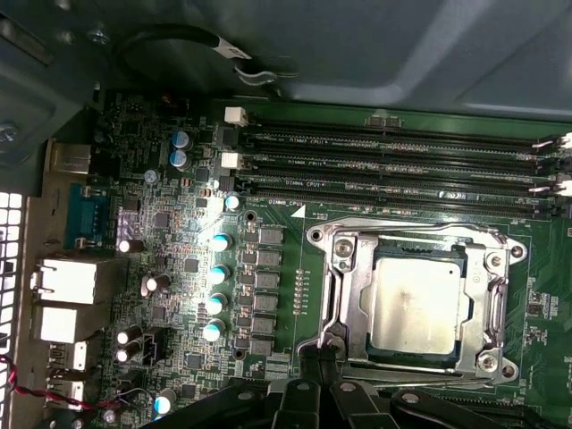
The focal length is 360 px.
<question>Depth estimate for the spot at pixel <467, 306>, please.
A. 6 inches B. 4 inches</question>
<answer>A. 6 inches</answer>
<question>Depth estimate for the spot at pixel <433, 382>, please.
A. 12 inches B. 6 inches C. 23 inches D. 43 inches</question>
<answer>B. 6 inches</answer>
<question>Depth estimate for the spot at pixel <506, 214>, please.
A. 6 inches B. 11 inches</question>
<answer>A. 6 inches</answer>
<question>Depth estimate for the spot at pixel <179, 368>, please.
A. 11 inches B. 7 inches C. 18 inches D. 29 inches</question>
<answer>B. 7 inches</answer>
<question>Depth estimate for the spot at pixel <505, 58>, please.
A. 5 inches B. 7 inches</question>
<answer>A. 5 inches</answer>
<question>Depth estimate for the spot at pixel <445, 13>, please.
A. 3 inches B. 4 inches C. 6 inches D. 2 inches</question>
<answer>B. 4 inches</answer>
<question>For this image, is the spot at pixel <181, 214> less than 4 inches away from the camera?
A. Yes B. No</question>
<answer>B. No</answer>
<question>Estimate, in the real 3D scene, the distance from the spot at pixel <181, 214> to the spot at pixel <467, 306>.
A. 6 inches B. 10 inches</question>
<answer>A. 6 inches</answer>
